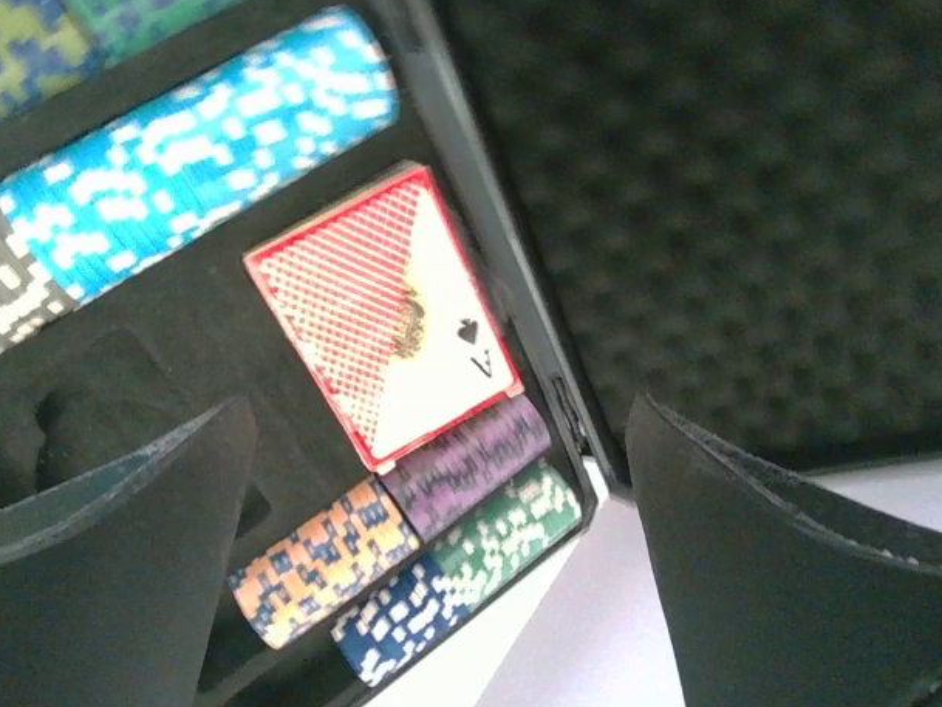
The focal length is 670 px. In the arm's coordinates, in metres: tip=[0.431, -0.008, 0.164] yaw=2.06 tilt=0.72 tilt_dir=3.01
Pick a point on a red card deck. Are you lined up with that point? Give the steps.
Red card deck: at (379, 308)
Where the gripper would land if it went straight down: (320, 312)
Gap right in the image ≈ 0.021 m
Gap up in the image ≈ -0.001 m
Image right, in the arm's axes = (cos(yaw), sin(yaw)) = (cos(2.06), sin(2.06)) = (-0.470, 0.883)
Image up, in the arm's axes = (-sin(yaw), cos(yaw)) = (-0.883, -0.470)
Move = gap right * image right + gap up * image up = 0.021 * (-0.470, 0.883) + (-0.001) * (-0.883, -0.470) = (-0.009, 0.019) m
Target = tip + move = (0.431, -0.008) + (-0.009, 0.019) = (0.422, 0.011) m
Length of the move = sqrt((-0.009)^2 + 0.019^2) = 0.021 m
Lined up (within 0.02 m)? 0.021 >= 0.02, so no
